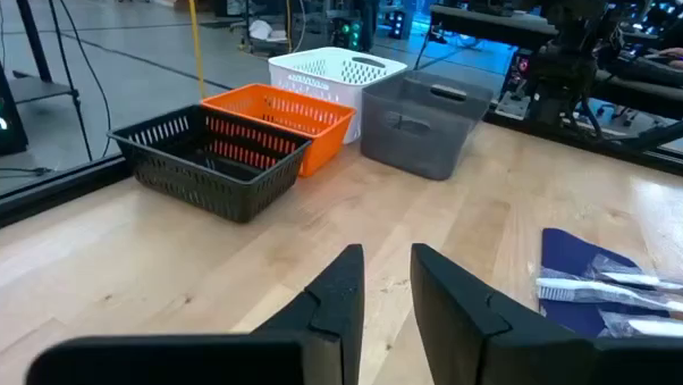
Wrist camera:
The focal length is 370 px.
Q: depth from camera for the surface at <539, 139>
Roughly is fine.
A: About 62 cm from the camera.
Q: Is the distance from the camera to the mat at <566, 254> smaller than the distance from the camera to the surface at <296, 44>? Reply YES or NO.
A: YES
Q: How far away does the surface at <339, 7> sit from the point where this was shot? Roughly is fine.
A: It's roughly 450 cm from the lens.
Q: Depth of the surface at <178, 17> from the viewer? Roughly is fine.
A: Somewhere near 543 cm.
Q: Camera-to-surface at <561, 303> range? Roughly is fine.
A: It's roughly 28 cm from the lens.
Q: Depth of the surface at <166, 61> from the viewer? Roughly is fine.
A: Roughly 368 cm.
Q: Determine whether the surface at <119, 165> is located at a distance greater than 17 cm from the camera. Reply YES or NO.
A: YES
